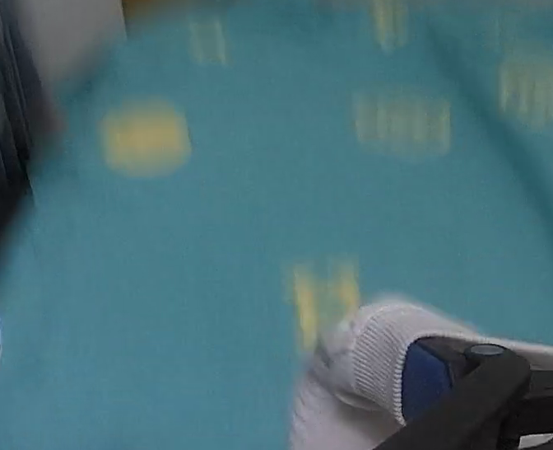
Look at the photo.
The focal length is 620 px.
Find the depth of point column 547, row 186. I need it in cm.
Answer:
about 37.1 cm
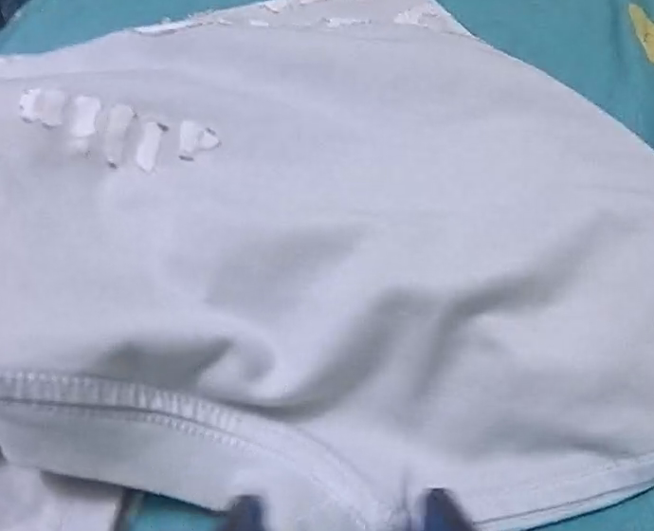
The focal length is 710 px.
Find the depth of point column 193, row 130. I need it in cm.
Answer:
about 17.1 cm
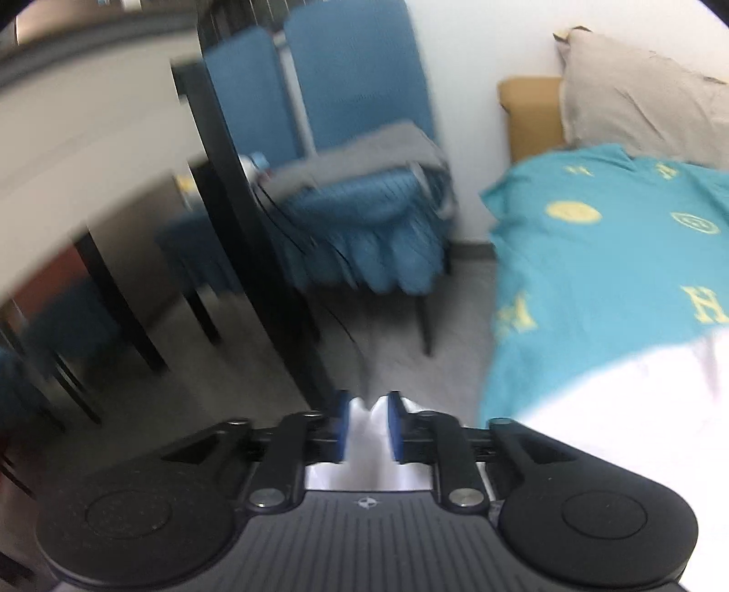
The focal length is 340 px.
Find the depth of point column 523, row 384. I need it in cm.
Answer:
about 21.2 cm
